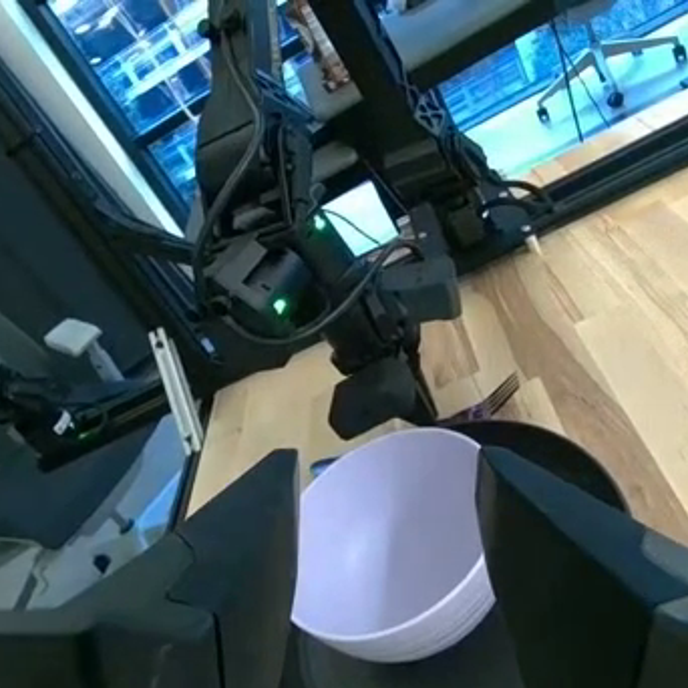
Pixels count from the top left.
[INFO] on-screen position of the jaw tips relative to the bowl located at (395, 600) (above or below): above
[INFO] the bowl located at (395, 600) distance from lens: 410 millimetres
